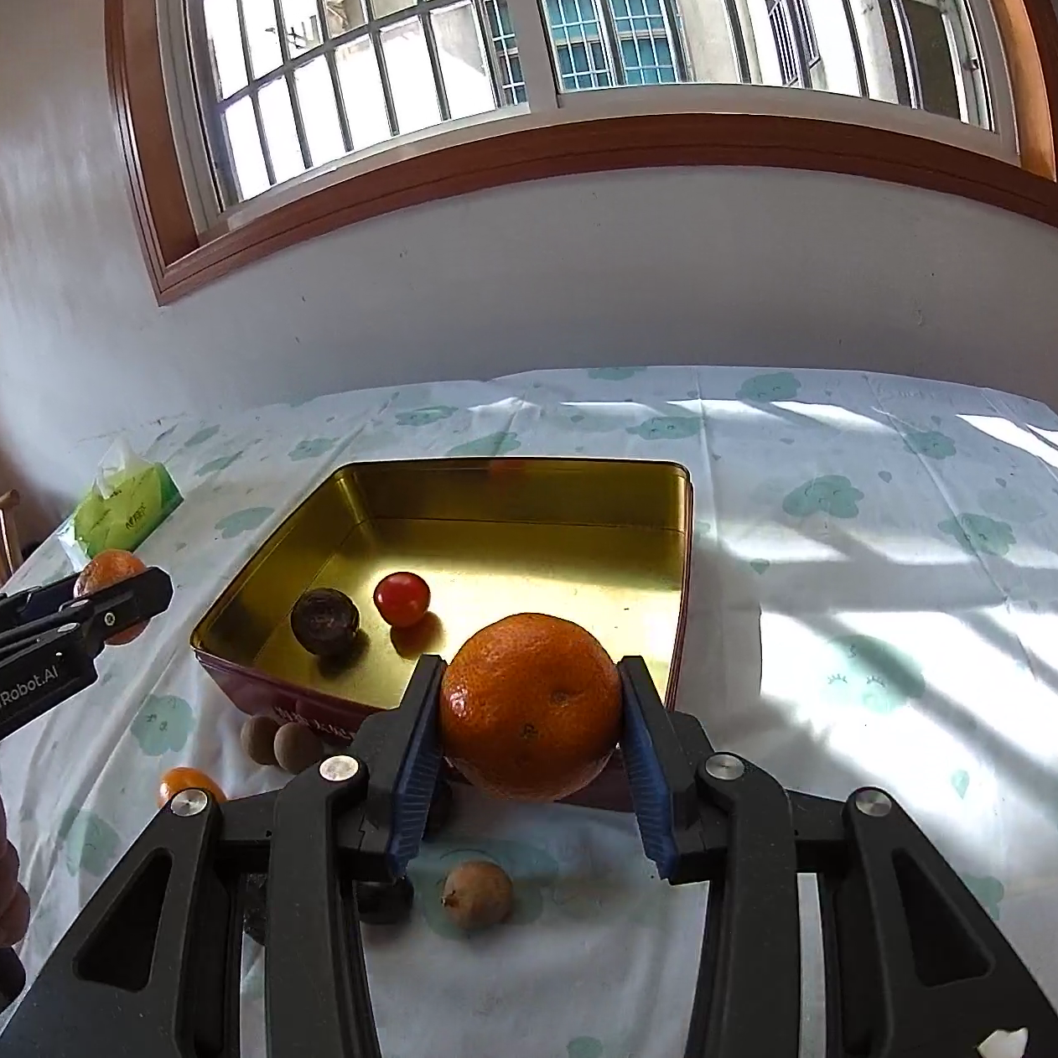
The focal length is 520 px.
measured depth of the wrinkled dark fruit seen at column 382, row 905: 6 inches
the smooth red round fruit seen at column 401, row 598 depth from viewpoint: 10 inches
